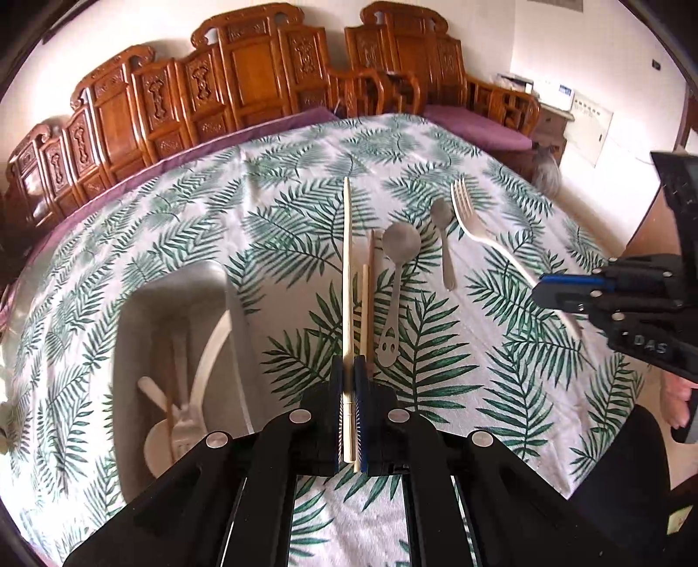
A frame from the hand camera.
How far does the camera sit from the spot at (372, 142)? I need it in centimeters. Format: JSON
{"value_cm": 49.5}

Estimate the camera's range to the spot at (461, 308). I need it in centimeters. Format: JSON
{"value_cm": 24.5}

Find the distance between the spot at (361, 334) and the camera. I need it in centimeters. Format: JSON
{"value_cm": 23.0}

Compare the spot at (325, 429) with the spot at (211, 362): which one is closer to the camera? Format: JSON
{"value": "spot at (325, 429)"}

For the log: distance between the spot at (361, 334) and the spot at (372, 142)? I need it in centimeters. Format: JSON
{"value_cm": 44.5}

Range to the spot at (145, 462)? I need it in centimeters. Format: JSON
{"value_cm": 13.0}

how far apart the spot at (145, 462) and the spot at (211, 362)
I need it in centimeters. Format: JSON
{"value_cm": 10.6}

